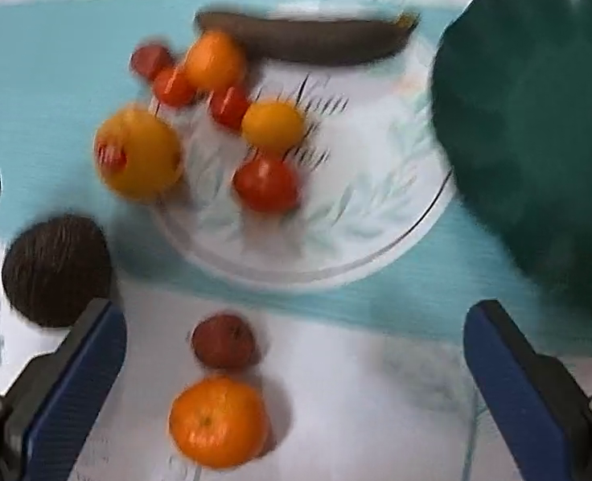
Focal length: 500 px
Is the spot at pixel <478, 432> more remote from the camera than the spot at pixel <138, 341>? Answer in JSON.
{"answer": false}
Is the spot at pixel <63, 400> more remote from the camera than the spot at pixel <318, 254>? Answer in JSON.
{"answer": false}
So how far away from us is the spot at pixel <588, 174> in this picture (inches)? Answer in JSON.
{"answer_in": 9.7}
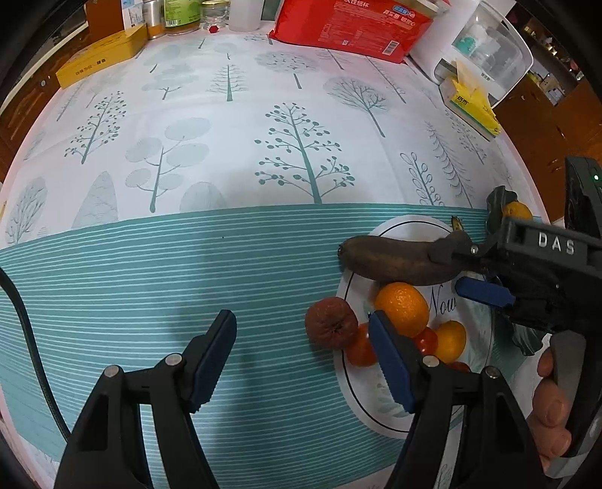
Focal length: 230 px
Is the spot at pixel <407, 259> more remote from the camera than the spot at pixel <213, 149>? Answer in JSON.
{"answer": false}
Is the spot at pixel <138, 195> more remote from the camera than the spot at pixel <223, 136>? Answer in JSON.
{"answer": false}
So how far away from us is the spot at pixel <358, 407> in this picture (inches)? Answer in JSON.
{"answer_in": 5.3}
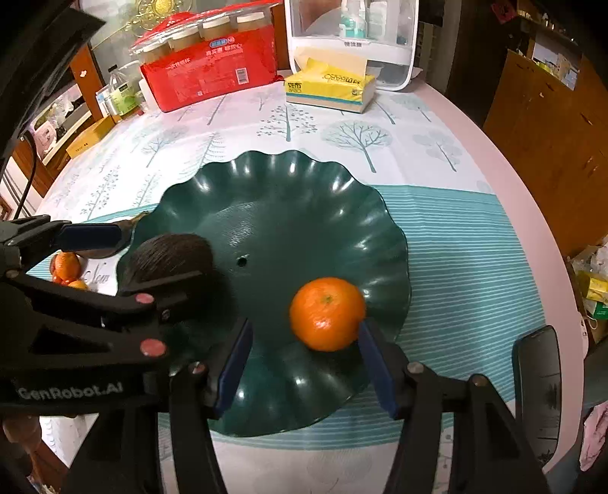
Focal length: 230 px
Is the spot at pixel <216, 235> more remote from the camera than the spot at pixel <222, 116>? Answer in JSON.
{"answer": false}
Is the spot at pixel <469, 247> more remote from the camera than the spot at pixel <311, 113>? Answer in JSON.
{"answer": false}
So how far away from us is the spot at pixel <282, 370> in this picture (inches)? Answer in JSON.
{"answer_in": 5.4}
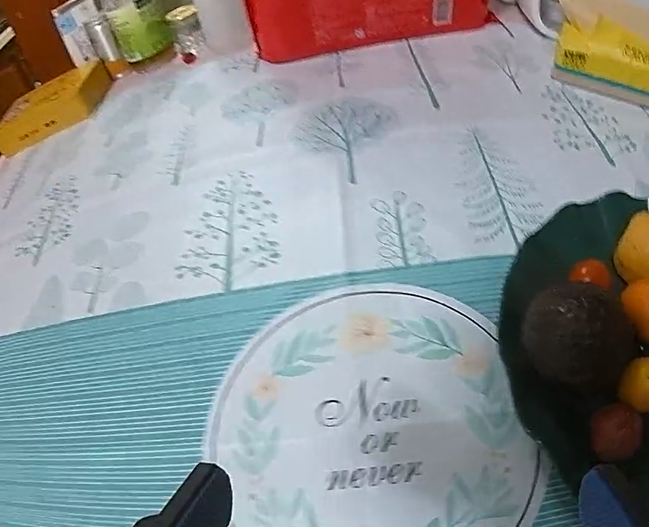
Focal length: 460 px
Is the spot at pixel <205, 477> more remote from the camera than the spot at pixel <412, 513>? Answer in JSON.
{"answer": false}
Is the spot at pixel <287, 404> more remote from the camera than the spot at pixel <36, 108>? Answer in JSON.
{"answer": false}
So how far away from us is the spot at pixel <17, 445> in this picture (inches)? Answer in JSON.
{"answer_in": 11.4}
